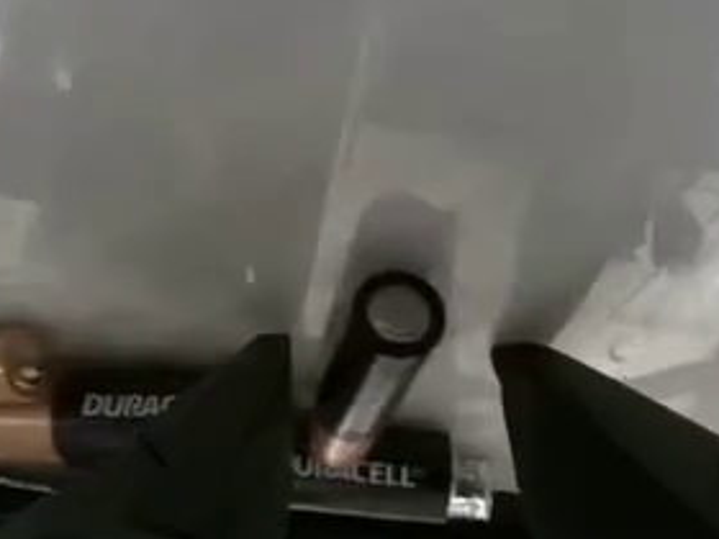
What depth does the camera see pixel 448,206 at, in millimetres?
That's 78 mm.
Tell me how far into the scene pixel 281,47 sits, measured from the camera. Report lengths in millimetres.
The depth is 61 mm.
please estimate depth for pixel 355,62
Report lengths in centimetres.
Around 6.2 cm.
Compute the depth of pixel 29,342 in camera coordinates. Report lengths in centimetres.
Depth: 11.4 cm.
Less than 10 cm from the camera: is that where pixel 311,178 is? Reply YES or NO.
YES
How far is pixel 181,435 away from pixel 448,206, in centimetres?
Just about 3.2 cm.
